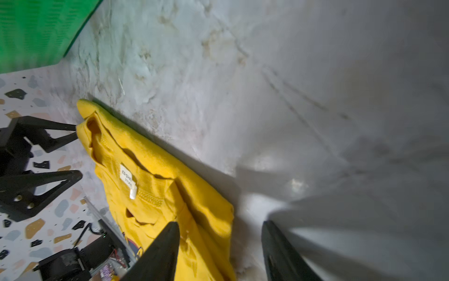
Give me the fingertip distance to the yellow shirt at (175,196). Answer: Right now, the yellow shirt is 4.0 centimetres from the gripper tips.
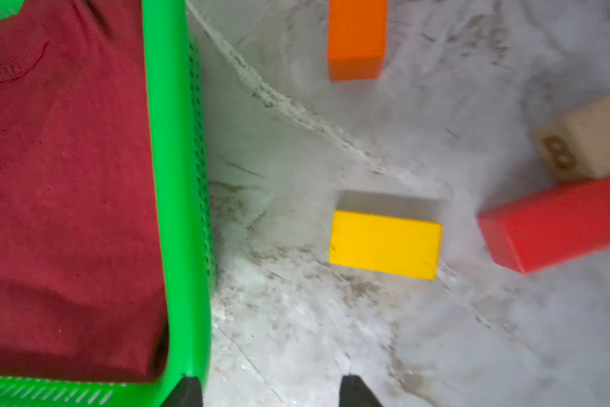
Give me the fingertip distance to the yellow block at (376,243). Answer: Right now, the yellow block at (376,243) is 10.6 centimetres from the gripper tips.
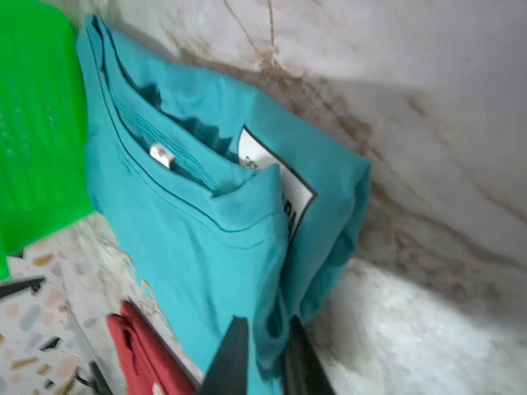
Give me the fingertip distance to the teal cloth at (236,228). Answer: Right now, the teal cloth is 4.2 centimetres from the gripper tips.
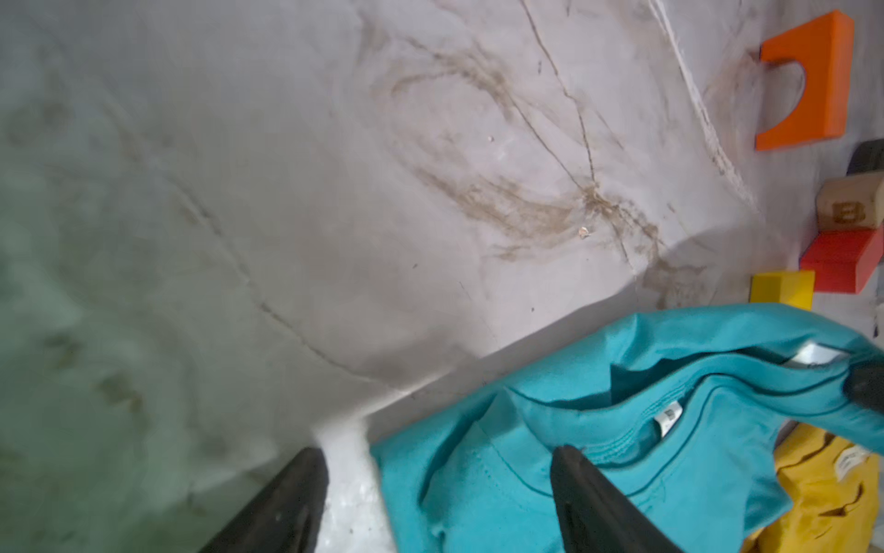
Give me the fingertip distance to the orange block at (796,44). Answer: Right now, the orange block at (796,44) is 27.6 centimetres from the gripper tips.
